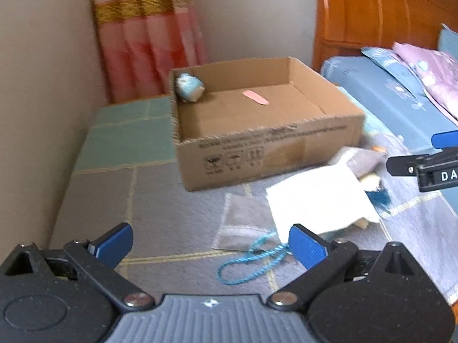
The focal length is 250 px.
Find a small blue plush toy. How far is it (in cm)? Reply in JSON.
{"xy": [190, 89], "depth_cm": 42.9}
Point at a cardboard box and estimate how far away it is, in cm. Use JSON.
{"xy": [229, 139], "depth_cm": 26.7}
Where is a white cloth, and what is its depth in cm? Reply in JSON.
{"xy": [324, 199], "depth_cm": 23.4}
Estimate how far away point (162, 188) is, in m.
0.321
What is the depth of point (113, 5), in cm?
56.6
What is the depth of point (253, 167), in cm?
30.3
